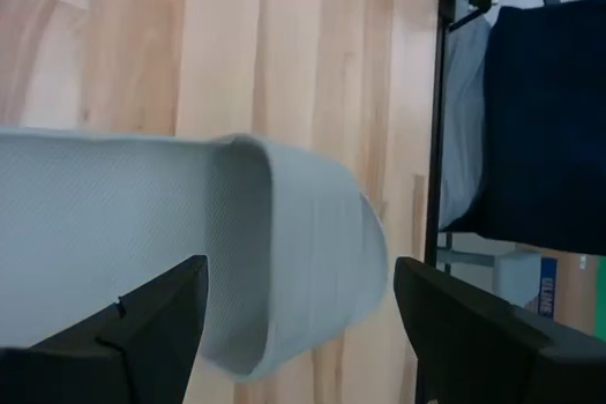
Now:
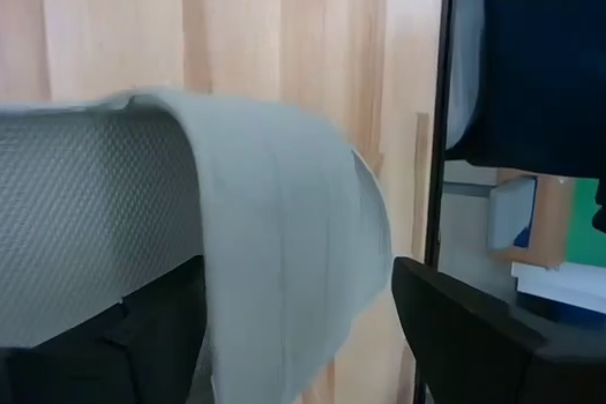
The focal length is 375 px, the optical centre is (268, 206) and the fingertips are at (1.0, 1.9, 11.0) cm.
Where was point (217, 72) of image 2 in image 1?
[271, 133]
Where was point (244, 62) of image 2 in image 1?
[288, 129]
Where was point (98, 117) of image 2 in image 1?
[211, 150]
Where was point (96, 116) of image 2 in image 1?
[210, 149]
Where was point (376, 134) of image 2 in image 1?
[381, 187]
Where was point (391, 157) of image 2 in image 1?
[393, 206]
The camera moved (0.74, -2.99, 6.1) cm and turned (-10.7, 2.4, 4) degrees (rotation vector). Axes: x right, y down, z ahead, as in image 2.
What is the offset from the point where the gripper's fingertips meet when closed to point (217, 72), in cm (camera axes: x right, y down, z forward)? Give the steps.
Match in image 1: (271, 133)
Lens distortion: small
Corrected for the turn = (271, 133) rotated by (10.7, -2.4, -4) degrees = (247, 57)
Parallax in x = 247 - 217 = 30 px
Pixels from centre = 247 - 268 = -21 px
Depth = (focal length * move right - pixels from centre * move ahead) / parallax = (375 * 0.74 - (-21) * 6.1) / 30 = (277.5 - (-128.1)) / 30 = 405.6 / 30 = 13.5 cm
Right of the camera = (x - centre x) * depth / focal length = (217 - 268) * 13.5 / 375 = -1.8 cm
Down from the camera = (y - centre y) * depth / focal length = (72 - 206) * 13.5 / 375 = -4.8 cm
From the fingertips = (right, down, depth) - fingertips = (-1.8, -4.8, 13.5) - (1.0, 1.9, 11.0) = (-2.8, -6.7, 2.5) cm
Between the fingers? no
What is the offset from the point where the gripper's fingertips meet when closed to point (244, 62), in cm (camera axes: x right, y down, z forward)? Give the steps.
Match in image 1: (288, 129)
Lens distortion: small
Corrected for the turn = (288, 129) rotated by (10.7, -2.4, -4) degrees = (265, 52)
Parallax in x = 265 - 244 = 21 px
Pixels from centre = 265 - 268 = -3 px
Depth = (focal length * move right - pixels from centre * move ahead) / parallax = (375 * 0.74 - (-3) * 6.1) / 21 = (277.5 - (-18.3)) / 21 = 295.8 / 21 = 14.1 cm
Right of the camera = (x - centre x) * depth / focal length = (244 - 268) * 14.1 / 375 = -0.9 cm
Down from the camera = (y - centre y) * depth / focal length = (62 - 206) * 14.1 / 375 = -5.4 cm
From the fingertips = (right, down, depth) - fingertips = (-0.9, -5.4, 14.1) - (1.0, 1.9, 11.0) = (-1.9, -7.3, 3.1) cm
Between the fingers? no
